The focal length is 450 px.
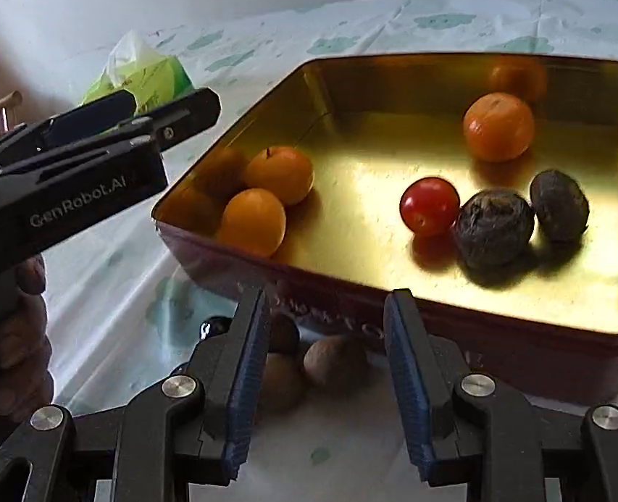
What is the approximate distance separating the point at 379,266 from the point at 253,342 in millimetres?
130

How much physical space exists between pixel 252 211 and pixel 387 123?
0.128 metres

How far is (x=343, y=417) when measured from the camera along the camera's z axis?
6.79 inches

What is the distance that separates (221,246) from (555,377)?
0.143 m

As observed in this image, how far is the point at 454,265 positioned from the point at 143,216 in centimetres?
23.4

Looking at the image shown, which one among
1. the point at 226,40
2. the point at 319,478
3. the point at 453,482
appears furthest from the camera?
the point at 226,40

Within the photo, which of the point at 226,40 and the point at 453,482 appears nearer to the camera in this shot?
the point at 453,482

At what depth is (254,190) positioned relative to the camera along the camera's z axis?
0.803 feet

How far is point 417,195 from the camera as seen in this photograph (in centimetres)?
20.8

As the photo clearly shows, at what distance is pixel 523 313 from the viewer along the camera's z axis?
174mm

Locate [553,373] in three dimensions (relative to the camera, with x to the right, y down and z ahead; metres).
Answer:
(0.082, 0.044, 0.131)

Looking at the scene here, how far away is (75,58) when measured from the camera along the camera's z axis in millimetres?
1357

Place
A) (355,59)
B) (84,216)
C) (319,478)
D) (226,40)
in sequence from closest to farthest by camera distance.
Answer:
(84,216)
(319,478)
(355,59)
(226,40)

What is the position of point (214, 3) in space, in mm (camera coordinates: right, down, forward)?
(-209, -524, 838)

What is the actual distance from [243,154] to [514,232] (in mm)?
175

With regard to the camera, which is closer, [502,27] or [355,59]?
[355,59]

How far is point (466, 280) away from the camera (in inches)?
7.75

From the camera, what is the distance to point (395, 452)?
0.510 feet

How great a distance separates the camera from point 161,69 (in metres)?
0.431

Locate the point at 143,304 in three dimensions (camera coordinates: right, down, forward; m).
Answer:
(-0.101, 0.035, 0.258)

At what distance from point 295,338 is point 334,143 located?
0.534 feet

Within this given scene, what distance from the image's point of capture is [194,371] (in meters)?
0.090

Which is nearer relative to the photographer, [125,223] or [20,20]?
[125,223]
